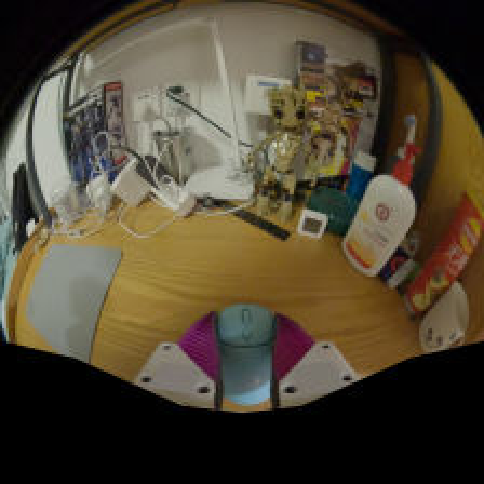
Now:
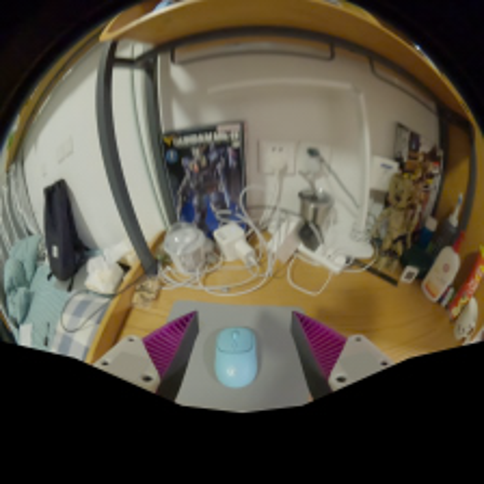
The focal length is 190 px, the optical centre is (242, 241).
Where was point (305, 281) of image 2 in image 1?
[142, 224]
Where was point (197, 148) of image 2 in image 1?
[78, 114]
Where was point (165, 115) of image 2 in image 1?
[74, 97]
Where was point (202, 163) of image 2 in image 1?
[80, 125]
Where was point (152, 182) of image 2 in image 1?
[64, 151]
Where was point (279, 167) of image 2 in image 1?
[142, 113]
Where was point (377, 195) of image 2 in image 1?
[271, 127]
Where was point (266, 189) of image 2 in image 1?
[139, 137]
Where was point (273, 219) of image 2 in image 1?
hidden
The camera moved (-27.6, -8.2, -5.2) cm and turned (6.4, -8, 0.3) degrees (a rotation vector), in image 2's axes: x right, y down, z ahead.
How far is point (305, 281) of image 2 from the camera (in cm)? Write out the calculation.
Same point in image 1: (142, 224)
Lens distortion: too large to triangulate
Estimated depth ~ 39.0 cm
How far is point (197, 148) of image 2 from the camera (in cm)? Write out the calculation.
Same point in image 1: (78, 114)
Lens distortion: too large to triangulate
Estimated depth ~ 36.6 cm
